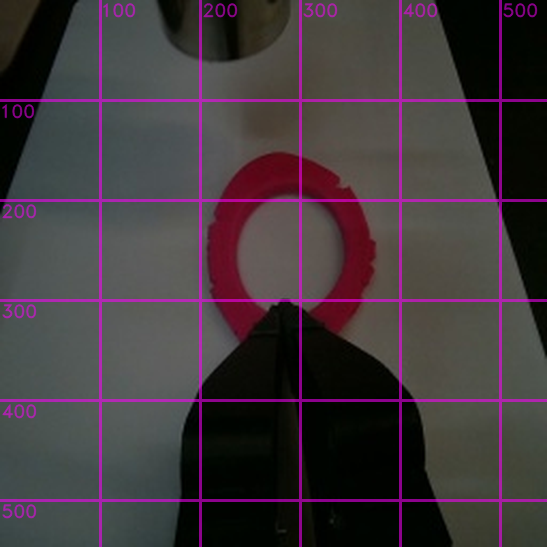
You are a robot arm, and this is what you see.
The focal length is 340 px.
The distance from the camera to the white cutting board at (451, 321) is 15 centimetres.
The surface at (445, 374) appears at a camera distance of 14 centimetres.
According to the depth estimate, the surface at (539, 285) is 16 centimetres from the camera.
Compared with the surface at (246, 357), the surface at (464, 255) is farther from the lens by 6 centimetres.
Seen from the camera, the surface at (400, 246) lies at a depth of 16 centimetres.
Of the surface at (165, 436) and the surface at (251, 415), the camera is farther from the surface at (165, 436).
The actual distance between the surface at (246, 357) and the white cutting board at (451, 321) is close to 10 centimetres.
